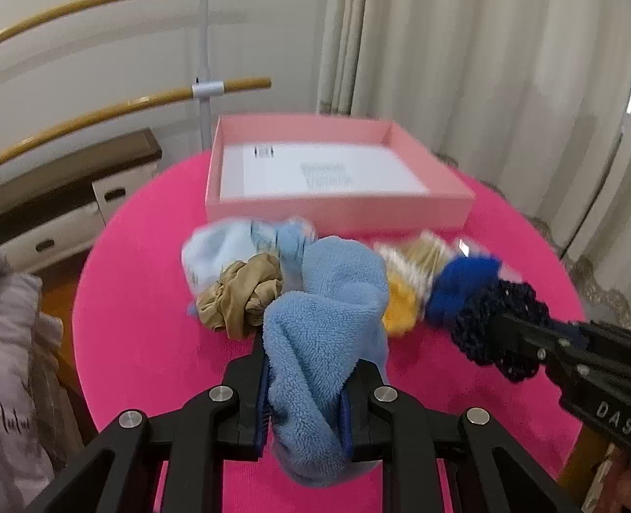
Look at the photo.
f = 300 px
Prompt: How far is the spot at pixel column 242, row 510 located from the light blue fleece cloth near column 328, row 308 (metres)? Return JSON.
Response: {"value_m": 0.123}

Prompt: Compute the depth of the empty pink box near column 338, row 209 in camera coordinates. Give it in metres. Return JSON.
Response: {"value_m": 0.261}

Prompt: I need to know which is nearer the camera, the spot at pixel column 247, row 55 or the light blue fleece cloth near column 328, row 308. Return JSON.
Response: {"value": "light blue fleece cloth near column 328, row 308"}

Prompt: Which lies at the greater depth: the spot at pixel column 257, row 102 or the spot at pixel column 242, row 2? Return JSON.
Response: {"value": "spot at pixel column 257, row 102"}

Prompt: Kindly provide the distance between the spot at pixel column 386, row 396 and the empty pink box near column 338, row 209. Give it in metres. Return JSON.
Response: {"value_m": 0.199}

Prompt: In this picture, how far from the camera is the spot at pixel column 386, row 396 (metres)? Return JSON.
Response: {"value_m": 0.078}

